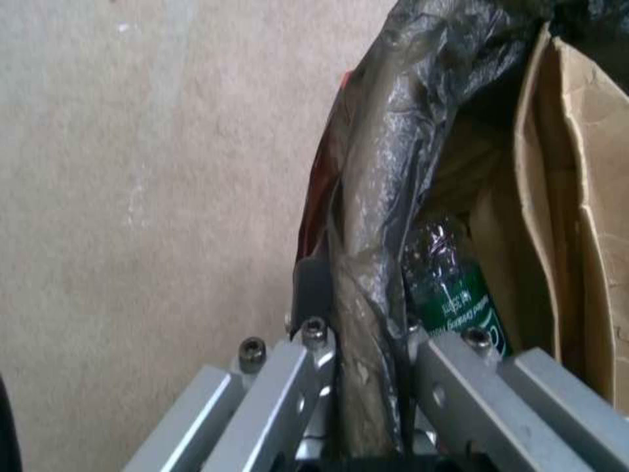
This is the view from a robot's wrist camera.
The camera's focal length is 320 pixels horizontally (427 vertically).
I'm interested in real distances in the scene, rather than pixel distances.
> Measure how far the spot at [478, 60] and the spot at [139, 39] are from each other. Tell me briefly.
Roughly 51.6cm.
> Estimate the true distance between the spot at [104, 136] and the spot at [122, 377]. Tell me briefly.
It's about 24.4cm.
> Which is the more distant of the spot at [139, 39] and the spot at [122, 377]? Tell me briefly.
My answer is the spot at [139, 39].
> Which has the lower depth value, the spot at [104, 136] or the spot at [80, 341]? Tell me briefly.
The spot at [80, 341] is closer to the camera.
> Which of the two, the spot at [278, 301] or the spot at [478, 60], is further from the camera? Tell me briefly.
That would be the spot at [278, 301].
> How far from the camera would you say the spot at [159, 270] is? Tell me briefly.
Maybe 37.1cm.
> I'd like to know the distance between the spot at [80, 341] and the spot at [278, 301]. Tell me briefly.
roughly 21.1cm
